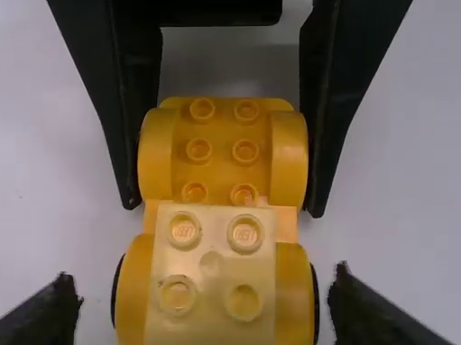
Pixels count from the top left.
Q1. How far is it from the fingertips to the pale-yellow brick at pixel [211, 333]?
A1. 0.010 meters

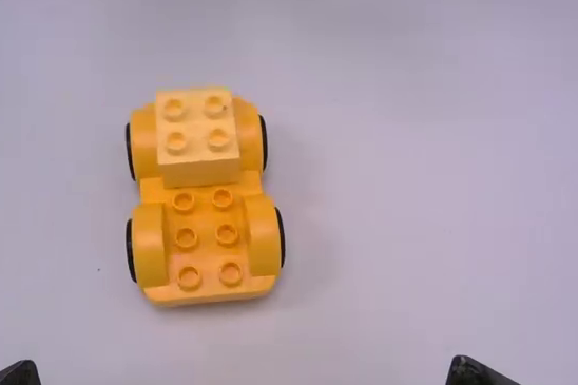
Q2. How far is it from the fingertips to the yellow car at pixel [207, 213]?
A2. 0.087 meters

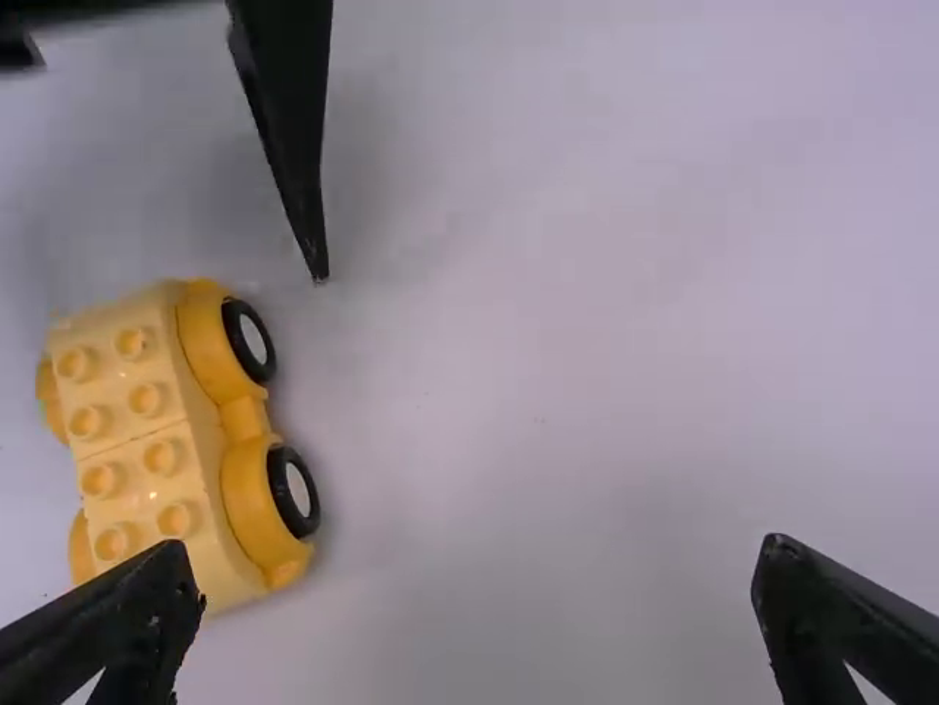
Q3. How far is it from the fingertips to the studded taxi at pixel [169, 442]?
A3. 0.092 meters

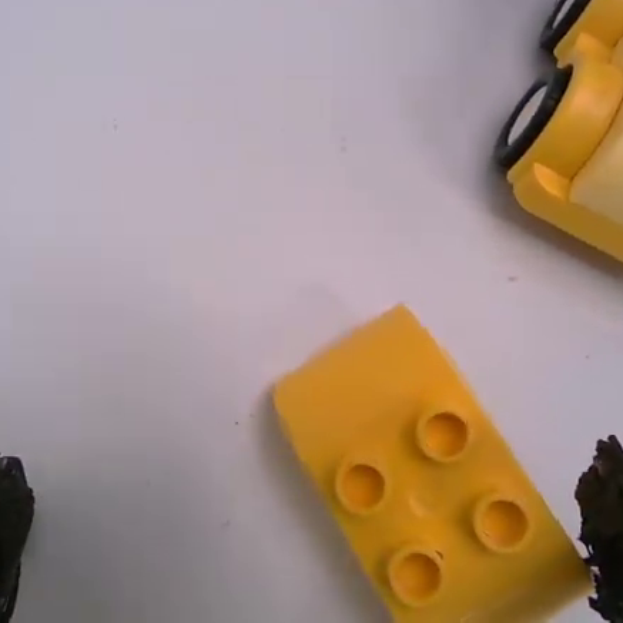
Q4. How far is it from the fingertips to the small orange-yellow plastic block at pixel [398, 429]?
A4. 0.020 meters

